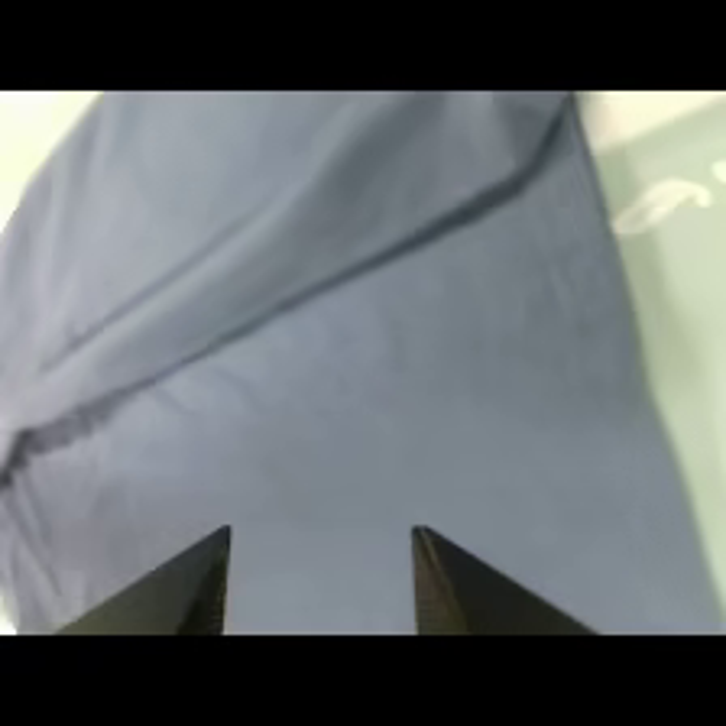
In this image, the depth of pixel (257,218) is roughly 31.2 centimeters.
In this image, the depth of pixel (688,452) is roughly 20.3 centimeters.
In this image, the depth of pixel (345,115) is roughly 26.6 centimeters.
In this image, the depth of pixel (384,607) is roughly 30.5 centimeters.
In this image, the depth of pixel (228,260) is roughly 33.2 centimeters.
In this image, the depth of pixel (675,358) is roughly 20.0 centimeters.
